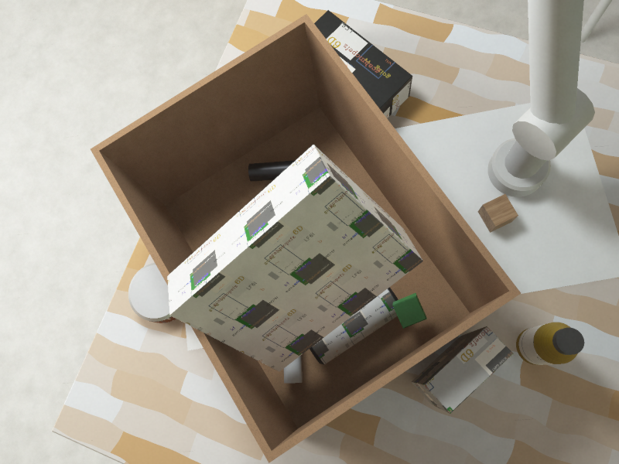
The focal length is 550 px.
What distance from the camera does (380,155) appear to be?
0.696m

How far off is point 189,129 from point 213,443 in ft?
1.397

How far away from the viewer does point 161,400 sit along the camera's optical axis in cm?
77.4

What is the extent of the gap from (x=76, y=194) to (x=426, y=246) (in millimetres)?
1392

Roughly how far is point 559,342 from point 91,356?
628 mm

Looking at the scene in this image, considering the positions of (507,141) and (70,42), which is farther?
(70,42)

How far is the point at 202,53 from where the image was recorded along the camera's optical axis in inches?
73.72

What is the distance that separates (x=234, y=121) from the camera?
74.9cm

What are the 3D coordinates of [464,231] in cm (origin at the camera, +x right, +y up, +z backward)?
(16.1, 0.0, -56.9)

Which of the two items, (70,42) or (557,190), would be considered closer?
(557,190)

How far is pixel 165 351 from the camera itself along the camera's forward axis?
2.595ft

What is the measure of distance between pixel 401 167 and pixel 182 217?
0.365 meters

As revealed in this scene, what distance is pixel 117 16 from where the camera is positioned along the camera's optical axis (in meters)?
1.944

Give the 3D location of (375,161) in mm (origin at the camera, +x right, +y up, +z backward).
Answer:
(89, 95, -735)

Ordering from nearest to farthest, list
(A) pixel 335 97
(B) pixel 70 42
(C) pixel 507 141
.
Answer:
1. (A) pixel 335 97
2. (C) pixel 507 141
3. (B) pixel 70 42

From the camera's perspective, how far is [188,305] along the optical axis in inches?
21.37

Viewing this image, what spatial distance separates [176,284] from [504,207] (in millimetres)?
458

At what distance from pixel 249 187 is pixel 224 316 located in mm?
314

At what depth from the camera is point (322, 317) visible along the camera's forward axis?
0.601 meters

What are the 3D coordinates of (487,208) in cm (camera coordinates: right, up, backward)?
(24.6, 3.3, -75.9)

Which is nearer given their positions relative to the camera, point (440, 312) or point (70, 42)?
point (440, 312)

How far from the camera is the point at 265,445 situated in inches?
21.12

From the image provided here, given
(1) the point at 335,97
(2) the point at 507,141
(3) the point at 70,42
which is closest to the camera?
(1) the point at 335,97
